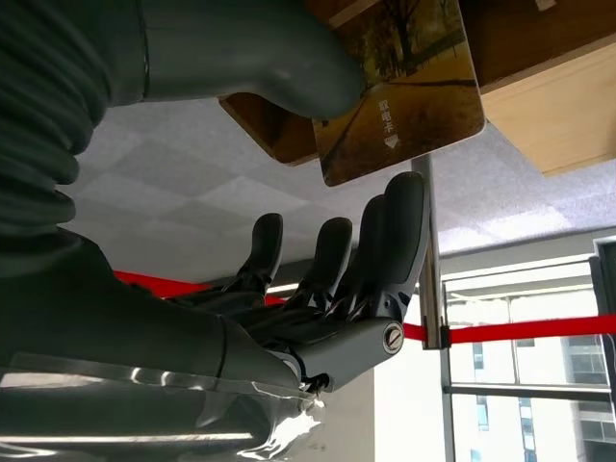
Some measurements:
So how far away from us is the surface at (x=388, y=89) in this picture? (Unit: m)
0.12 m.
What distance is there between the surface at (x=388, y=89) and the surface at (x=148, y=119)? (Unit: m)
1.77 m.
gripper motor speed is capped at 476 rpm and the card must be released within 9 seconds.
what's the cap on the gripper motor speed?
476 rpm
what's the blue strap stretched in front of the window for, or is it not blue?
it's red, not blue
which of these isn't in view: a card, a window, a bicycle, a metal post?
bicycle
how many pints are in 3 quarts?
6 pints
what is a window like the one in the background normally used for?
it lets in daylight and lets people see outside.
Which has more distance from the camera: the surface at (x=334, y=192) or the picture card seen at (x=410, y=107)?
The surface at (x=334, y=192).
